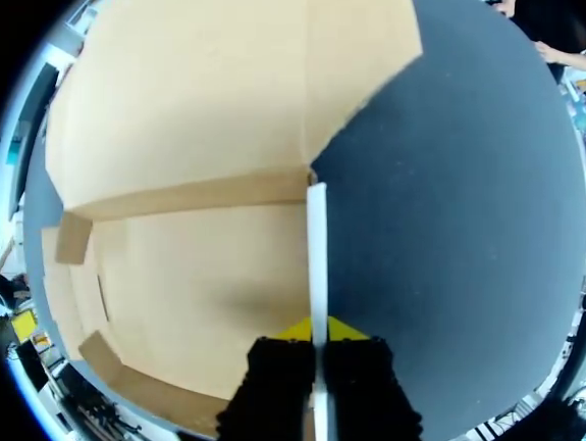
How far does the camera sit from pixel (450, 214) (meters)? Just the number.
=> 0.101
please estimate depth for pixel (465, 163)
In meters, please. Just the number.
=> 0.100
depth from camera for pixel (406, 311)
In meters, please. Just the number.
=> 0.102
